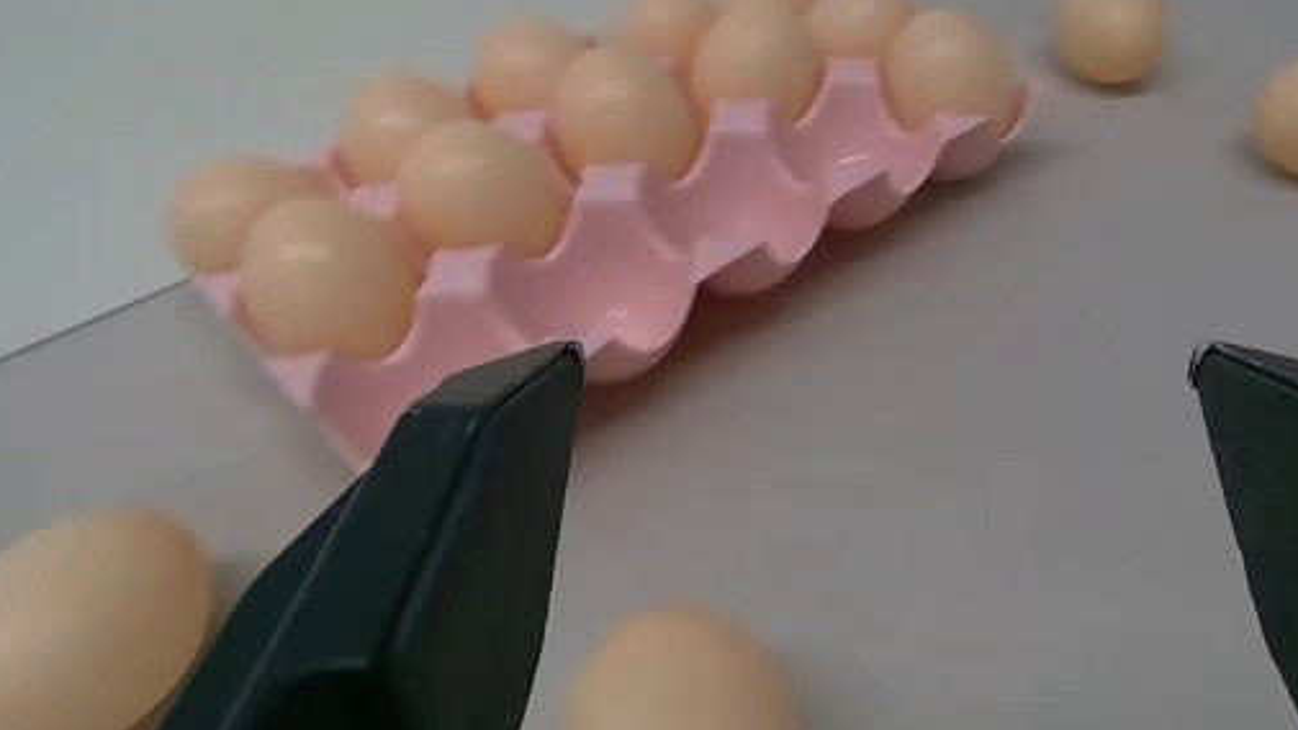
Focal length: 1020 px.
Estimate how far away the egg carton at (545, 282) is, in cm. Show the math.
Physical span ≈ 21.7 cm
Edge pixels: (271, 375), (1023, 121)
Apparent span = √((1023 − 271)² + (375 − 121)²) = 794 px
Depth = focal length × physical span / apparent span = 1020 × 21.7 / 794 = 27.9 cm
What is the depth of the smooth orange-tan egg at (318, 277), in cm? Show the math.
Physical span ≈ 3.9 cm
Edge pixels: (241, 272), (416, 284)
Apparent span = √((416 − 241)² + (284 − 272)²) = 175 px
Depth = focal length × physical span / apparent span = 1020 × 3.9 / 175 = 22.7 cm
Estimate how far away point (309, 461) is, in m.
0.24
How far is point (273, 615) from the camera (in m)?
0.06
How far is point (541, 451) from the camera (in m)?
0.09
